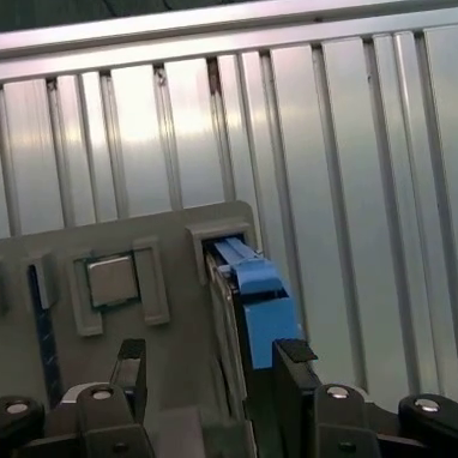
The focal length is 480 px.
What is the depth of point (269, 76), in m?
0.361
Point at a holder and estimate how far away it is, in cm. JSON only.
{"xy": [160, 241], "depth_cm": 34.2}
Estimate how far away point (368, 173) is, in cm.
35.7
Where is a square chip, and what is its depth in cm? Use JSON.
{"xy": [112, 281], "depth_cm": 33.2}
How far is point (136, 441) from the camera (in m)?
0.092
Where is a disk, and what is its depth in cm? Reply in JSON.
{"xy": [251, 296], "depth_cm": 19.5}
